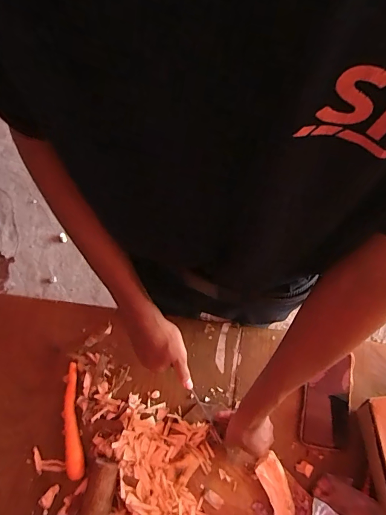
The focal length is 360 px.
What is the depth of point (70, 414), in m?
0.591
